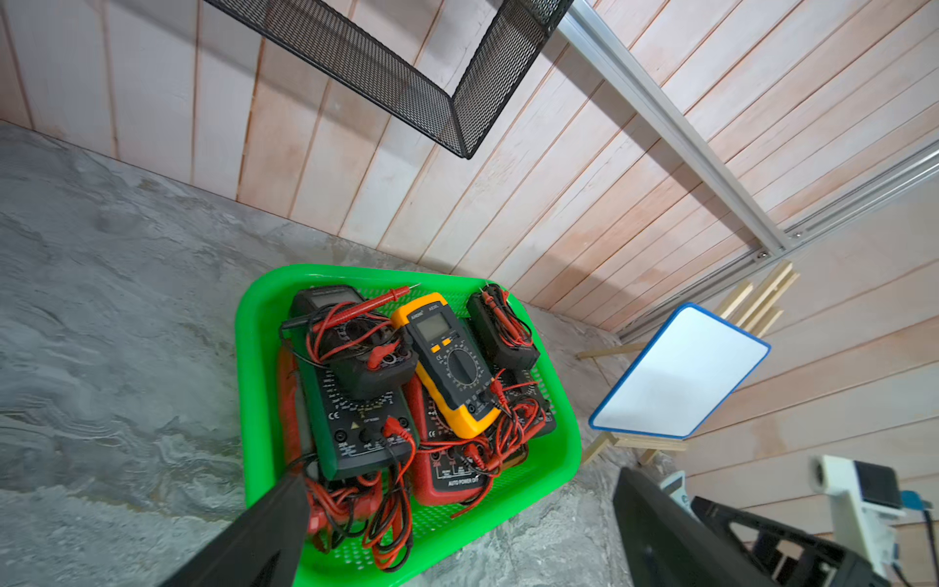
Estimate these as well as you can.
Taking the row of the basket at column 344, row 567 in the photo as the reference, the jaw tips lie above it.
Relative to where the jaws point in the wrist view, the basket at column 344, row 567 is 18.2 cm down.
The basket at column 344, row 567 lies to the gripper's left.
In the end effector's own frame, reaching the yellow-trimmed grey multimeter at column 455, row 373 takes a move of 0.6 cm left, 11.8 cm down and 19.5 cm forward.
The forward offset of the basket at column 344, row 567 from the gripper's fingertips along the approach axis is 6.9 cm.
